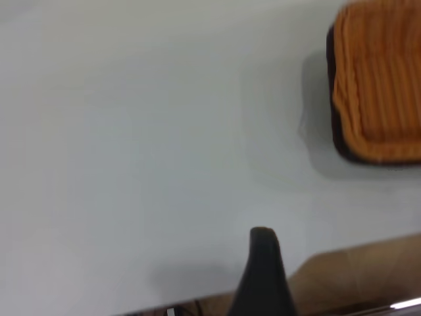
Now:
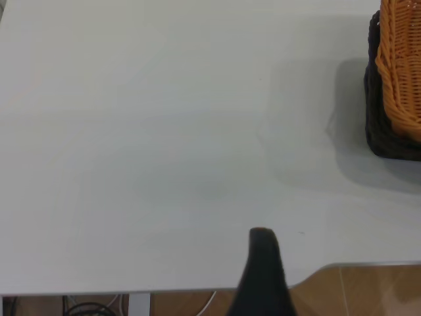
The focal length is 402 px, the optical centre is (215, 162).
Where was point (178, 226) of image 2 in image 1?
[182, 249]
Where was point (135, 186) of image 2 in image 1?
[137, 220]
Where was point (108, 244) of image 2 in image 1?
[127, 276]
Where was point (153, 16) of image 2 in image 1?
[114, 40]
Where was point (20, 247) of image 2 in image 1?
[54, 293]
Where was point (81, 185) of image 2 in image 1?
[90, 229]
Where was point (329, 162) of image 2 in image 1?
[303, 164]
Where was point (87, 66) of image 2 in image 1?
[64, 109]
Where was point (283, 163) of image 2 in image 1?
[263, 173]
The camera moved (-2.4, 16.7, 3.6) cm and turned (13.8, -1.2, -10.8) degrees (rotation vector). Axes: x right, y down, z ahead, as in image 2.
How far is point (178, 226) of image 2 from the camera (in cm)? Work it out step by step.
Same point in image 1: (182, 249)
Lens distortion: small
With the camera's turn undone = (182, 249) rotated by (-13.8, 1.2, 10.8) degrees = (161, 349)
Disparity in y = 349 − 226 = 123 px
Pixels from centre = 349 − 162 = 187 px
Depth = (focal length × move down − pixels from centre × move ahead) / disparity = (402 × 16.7 − 187 × 3.6) / 123 = (6713.4 − 673.2) / 123 = 6040.2 / 123 = 49.1 cm
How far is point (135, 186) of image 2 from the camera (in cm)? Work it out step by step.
Same point in image 1: (137, 220)
Lens distortion: small
With the camera's turn undone = (137, 220) rotated by (-13.8, 1.2, 10.8) degrees = (122, 307)
Disparity in y = 307 − 186 = 121 px
Pixels from centre = 307 − 162 = 145 px
Depth = (focal length × move down − pixels from centre × move ahead) / disparity = (402 × 16.7 − 145 × 3.6) / 121 = (6713.4 − 522) / 121 = 6191.4 / 121 = 51.2 cm
